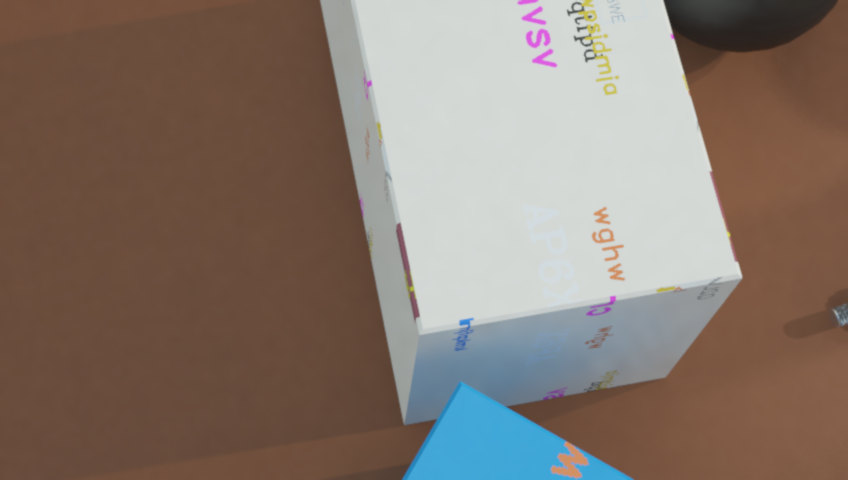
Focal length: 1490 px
Camera distance of point (413, 18)? Use cm.
30.8 cm
How far from the camera would you say point (375, 191) is? Use cm.
32.6 cm
What distance separates point (647, 266) from the camera? Use cm.
29.1 cm
